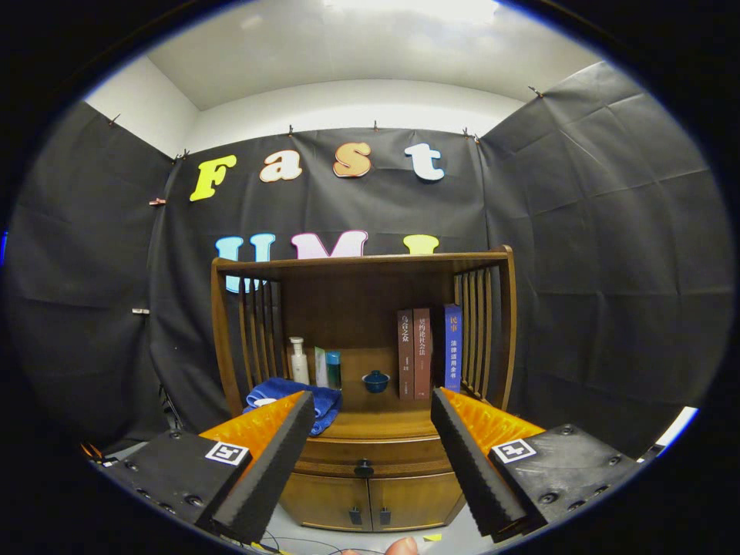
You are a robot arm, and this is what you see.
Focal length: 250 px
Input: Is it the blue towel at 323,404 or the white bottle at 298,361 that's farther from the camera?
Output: the white bottle
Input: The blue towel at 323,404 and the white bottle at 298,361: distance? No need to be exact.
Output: 20 cm
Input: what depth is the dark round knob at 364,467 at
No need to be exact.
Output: 33 cm
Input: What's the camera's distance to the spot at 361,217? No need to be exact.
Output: 119 cm
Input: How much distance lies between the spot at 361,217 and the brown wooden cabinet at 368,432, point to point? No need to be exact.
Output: 103 cm
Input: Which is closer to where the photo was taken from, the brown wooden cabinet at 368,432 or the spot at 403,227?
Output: the brown wooden cabinet at 368,432
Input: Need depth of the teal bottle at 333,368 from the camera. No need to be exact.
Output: 62 cm
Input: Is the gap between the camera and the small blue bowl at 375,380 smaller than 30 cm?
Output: no
